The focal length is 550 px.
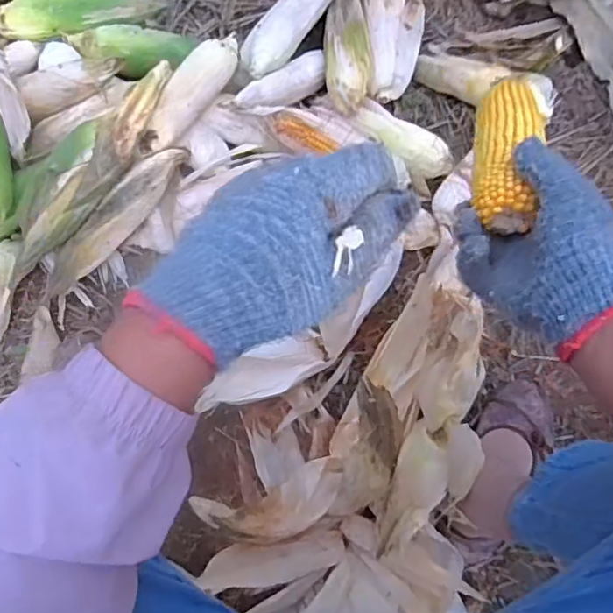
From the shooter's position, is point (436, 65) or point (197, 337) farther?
point (436, 65)

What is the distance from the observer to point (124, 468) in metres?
0.226

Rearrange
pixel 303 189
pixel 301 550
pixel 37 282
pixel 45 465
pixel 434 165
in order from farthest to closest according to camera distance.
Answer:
pixel 434 165 > pixel 37 282 > pixel 301 550 > pixel 303 189 > pixel 45 465

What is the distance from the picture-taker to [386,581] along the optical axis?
685 millimetres

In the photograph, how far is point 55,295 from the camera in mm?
748

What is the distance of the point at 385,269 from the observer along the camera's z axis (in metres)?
0.795

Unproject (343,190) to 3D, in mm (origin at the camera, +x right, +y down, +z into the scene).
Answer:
(15, -54, 268)

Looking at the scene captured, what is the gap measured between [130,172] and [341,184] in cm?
54.3

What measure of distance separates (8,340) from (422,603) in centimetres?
65.6

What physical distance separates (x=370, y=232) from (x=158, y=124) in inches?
22.86

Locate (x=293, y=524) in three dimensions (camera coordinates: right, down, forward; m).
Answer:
(-0.018, 0.246, 0.626)

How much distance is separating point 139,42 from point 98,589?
82.0 cm

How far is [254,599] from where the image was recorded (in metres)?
0.671

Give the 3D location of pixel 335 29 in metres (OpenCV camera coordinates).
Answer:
(0.037, -0.420, 0.870)

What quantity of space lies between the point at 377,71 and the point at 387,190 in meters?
0.683

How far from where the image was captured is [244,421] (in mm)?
747

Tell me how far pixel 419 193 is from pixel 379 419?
39.9 cm

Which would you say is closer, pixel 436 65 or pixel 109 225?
pixel 109 225

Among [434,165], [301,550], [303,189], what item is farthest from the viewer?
[434,165]

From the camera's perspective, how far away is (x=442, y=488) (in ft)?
2.322

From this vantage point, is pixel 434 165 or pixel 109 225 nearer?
pixel 109 225

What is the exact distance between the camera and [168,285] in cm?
24.4

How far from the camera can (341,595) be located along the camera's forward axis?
0.668 m
